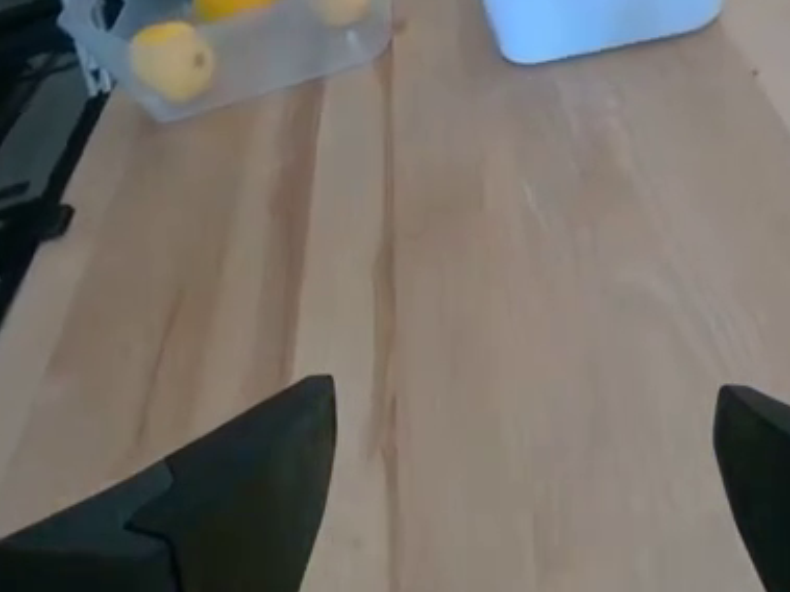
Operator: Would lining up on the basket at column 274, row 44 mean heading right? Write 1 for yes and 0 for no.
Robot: 0
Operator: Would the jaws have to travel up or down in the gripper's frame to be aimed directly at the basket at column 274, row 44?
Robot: up
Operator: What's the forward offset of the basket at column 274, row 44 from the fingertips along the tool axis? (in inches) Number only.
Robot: 14.1
